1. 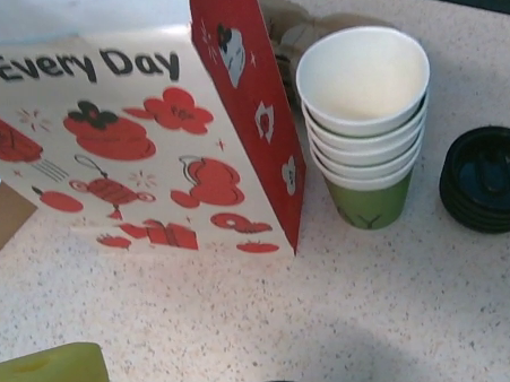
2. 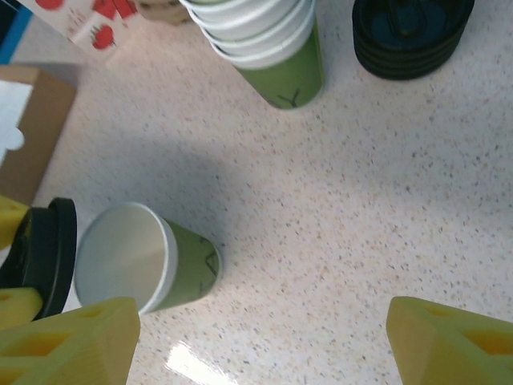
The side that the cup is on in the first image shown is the right.
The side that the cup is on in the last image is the left.
